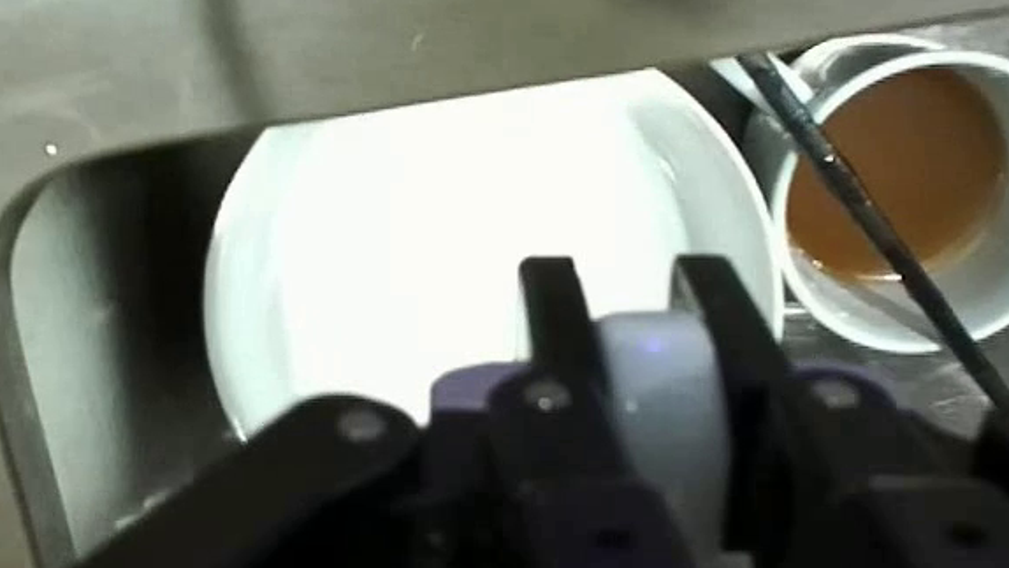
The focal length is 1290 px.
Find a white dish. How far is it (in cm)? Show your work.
Location: (459, 243)
Edge pixels: (204, 296), (763, 205)
Size in the image = sqrt((763 - 204)^2 + (296 - 205)^2) = 566 px
Real size ≈ 15.7 cm
Distance = focal length * real size / size in the image = 1290 * 15.7 / 566 = 35.8 cm
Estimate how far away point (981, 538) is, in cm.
9.8
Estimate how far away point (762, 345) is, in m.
0.142
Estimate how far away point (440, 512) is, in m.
0.123
